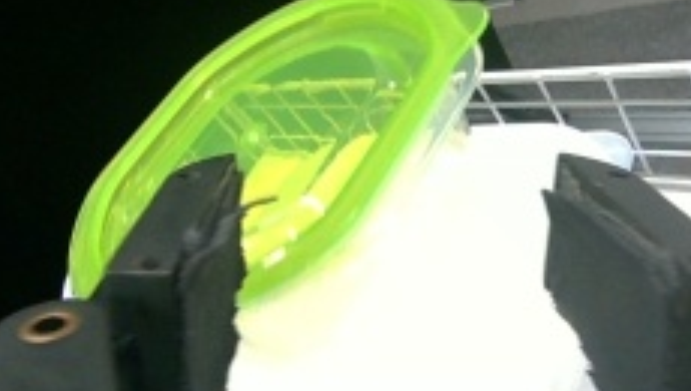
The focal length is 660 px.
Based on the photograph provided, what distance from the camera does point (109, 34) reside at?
44.21 inches

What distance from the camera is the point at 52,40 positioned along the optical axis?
1.064 metres

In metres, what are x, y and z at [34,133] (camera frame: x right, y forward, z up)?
(-0.512, 1.067, 0.102)

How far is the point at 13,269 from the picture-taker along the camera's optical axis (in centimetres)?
107.6

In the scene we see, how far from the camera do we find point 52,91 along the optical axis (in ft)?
3.529

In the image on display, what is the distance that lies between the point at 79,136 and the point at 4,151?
0.121 m

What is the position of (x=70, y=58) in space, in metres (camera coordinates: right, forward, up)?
(-0.463, 1.087, 0.231)

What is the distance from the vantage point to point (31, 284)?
1.096 metres

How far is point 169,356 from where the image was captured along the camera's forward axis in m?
0.074

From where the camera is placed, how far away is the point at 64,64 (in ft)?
3.546

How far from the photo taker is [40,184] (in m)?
1.085

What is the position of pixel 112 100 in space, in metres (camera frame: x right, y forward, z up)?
(-0.410, 1.142, 0.167)

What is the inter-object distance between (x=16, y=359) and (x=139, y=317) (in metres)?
0.013

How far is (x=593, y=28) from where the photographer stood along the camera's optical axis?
67.41 inches
